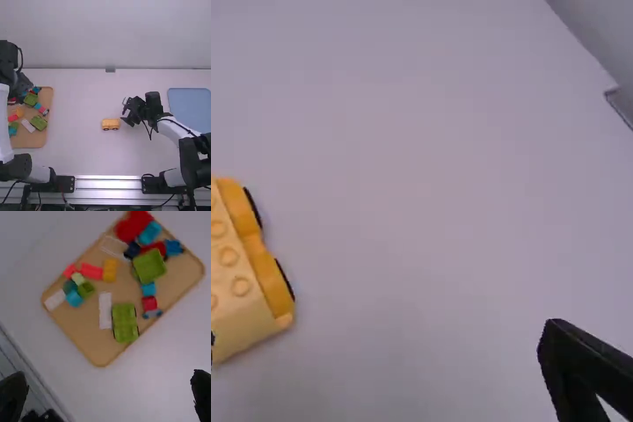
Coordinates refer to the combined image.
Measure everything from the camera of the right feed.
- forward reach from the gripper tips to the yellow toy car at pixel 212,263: 6.8 centimeters
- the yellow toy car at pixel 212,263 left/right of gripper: Left
